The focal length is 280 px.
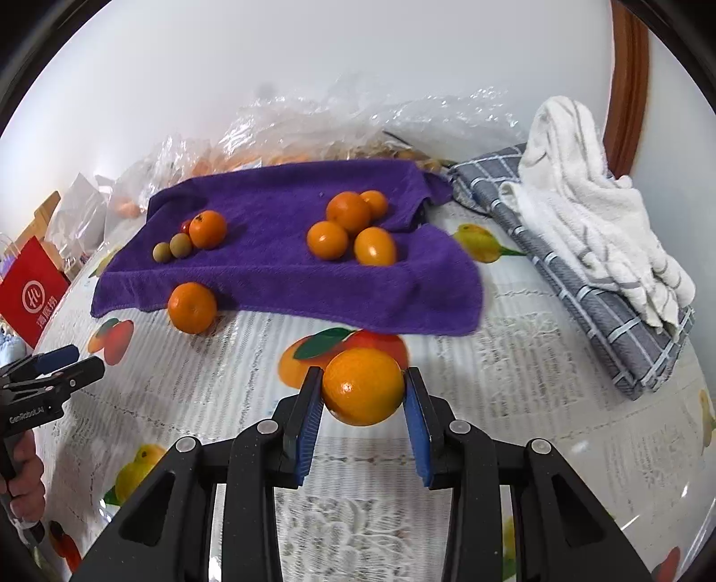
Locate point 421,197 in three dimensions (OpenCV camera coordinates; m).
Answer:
(0.053, -0.099, 0.237)

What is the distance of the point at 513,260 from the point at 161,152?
21.28 inches

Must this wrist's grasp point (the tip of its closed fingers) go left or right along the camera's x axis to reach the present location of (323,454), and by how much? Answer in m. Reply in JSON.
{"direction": "left", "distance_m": 0.023}

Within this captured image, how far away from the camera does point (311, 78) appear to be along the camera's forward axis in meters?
0.317

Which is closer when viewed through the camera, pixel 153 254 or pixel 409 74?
pixel 153 254

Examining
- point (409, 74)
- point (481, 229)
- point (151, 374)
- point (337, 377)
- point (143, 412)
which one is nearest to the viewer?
point (337, 377)

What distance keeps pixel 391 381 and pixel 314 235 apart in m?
0.150

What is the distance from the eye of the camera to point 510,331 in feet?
0.589

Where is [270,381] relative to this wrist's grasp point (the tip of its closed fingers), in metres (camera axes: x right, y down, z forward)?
(-0.061, 0.012, 0.035)

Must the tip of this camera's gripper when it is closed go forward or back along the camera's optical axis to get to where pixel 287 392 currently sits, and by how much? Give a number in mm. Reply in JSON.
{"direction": "forward", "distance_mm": 29}

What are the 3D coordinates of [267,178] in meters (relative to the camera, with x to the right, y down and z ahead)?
(-0.128, -0.168, 0.324)

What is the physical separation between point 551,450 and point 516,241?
0.753 feet

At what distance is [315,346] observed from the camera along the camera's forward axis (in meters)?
0.180

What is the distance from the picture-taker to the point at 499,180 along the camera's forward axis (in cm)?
26.7

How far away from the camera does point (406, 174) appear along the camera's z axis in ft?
0.966

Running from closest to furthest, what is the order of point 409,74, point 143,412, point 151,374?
1. point 143,412
2. point 151,374
3. point 409,74

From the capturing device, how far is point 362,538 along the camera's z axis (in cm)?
10.0

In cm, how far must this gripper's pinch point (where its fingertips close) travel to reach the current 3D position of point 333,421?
3.9

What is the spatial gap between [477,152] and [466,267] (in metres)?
0.260

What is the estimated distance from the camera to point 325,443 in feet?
0.453

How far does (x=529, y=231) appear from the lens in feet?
0.700

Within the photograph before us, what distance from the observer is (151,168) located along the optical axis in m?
0.322

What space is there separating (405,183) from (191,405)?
11.52 inches

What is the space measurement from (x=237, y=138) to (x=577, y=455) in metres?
0.522

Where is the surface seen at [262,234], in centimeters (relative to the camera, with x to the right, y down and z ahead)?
(-10.4, -7.3, 26.4)

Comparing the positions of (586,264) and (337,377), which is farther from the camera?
(586,264)

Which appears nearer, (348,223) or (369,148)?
(348,223)
